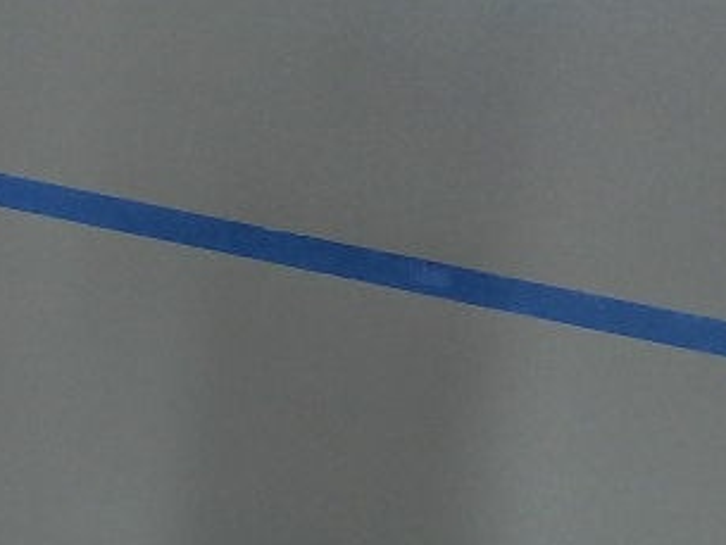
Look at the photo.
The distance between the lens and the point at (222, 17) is 13 inches.
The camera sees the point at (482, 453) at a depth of 13 inches.
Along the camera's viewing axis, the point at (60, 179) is 13 inches out.
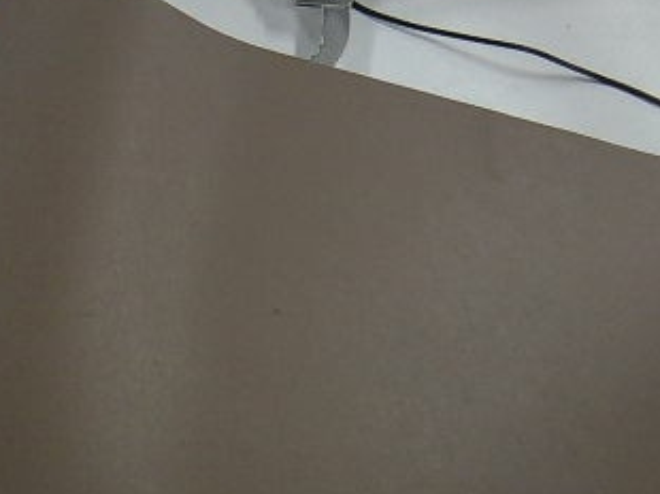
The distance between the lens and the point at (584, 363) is 14 inches.
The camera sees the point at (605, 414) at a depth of 14 inches.
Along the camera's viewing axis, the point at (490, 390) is 13 inches out.
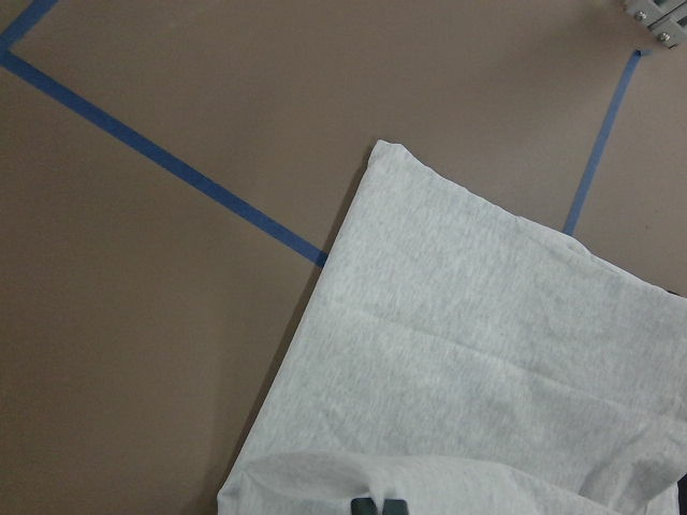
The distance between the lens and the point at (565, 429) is 14 inches.
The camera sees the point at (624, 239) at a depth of 17 inches.
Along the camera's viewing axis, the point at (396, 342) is 13 inches out.
